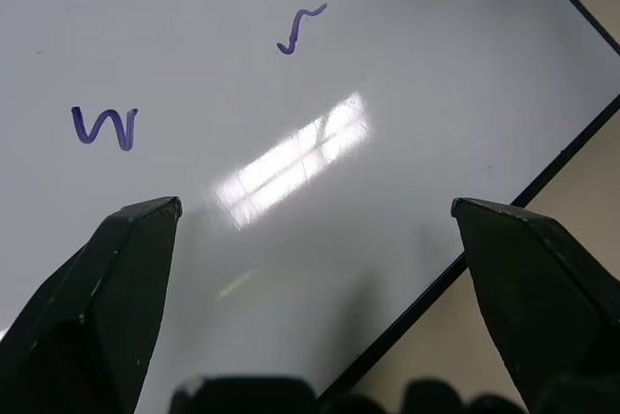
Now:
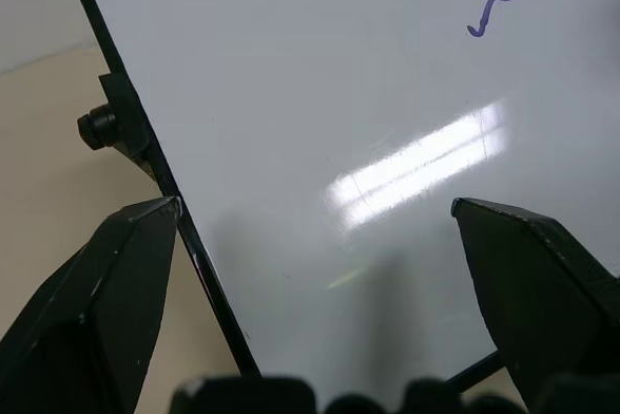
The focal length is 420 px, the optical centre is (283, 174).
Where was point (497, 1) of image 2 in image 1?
[304, 16]
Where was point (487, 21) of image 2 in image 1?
[296, 37]
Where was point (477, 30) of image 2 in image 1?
[287, 47]
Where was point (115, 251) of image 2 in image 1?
on the gripper
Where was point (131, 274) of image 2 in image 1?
on the gripper
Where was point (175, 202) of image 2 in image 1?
on the gripper
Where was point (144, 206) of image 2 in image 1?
on the gripper
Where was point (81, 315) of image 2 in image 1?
on the gripper
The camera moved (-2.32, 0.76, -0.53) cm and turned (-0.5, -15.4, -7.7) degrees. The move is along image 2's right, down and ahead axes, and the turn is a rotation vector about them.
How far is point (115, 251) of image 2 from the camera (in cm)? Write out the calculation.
Match in image 1: it moves with the camera, so can't triangulate
Depth ≈ 6.9 cm
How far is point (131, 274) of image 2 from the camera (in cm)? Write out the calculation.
Match in image 1: it moves with the camera, so can't triangulate
Depth ≈ 7.3 cm
